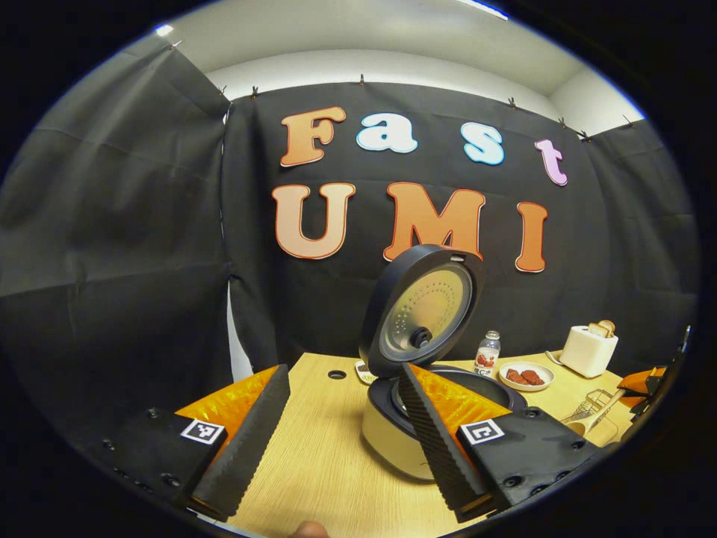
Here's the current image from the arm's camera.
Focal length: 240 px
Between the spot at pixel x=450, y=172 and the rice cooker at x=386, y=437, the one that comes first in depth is the rice cooker at x=386, y=437.
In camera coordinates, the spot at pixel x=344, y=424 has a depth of 42.6 cm.
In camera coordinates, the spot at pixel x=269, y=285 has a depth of 96.2 cm.
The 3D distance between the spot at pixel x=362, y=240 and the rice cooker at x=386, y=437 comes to 67.9 cm.
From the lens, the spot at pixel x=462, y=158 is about 77.3 cm away.
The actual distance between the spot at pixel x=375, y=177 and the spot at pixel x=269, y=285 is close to 65.2 cm.
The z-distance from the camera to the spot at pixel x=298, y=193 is 83.8 cm.
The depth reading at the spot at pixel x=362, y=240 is 82.5 cm.
